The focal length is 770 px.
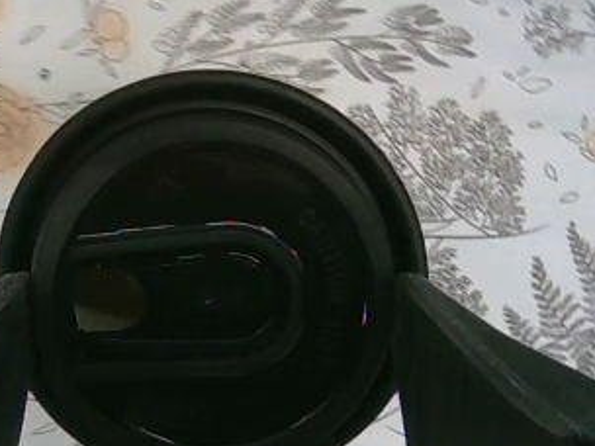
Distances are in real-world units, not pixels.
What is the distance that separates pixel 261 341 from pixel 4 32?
0.145 metres

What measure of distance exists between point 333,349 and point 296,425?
1.7cm

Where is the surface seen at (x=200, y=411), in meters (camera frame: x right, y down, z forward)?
(-0.019, 0.037, 0.151)

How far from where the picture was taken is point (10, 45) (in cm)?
23.4

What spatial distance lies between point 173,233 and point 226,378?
0.100ft

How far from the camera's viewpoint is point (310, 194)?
0.478ft

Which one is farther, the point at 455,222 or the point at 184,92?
the point at 455,222

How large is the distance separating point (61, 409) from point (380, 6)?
171 millimetres

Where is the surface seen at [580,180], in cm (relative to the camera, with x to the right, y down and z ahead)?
(10.1, -1.5, 28.7)

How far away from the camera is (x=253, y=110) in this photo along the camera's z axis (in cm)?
14.9

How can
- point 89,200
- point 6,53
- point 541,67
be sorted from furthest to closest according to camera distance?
point 541,67 → point 6,53 → point 89,200

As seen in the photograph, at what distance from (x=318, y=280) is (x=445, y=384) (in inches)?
1.62

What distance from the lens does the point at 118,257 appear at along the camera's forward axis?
0.468 ft

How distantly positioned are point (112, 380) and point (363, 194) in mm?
60

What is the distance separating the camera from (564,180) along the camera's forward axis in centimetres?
28.6

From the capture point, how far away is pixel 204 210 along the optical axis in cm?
14.5

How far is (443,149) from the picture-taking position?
0.273m

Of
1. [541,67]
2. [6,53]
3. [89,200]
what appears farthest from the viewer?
[541,67]

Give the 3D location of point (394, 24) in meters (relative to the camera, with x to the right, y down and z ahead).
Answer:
(0.032, -0.066, 0.259)

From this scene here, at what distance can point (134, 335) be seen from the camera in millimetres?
147

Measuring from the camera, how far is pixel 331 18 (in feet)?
0.833

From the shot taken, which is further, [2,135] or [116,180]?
[2,135]

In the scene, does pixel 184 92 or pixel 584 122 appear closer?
pixel 184 92
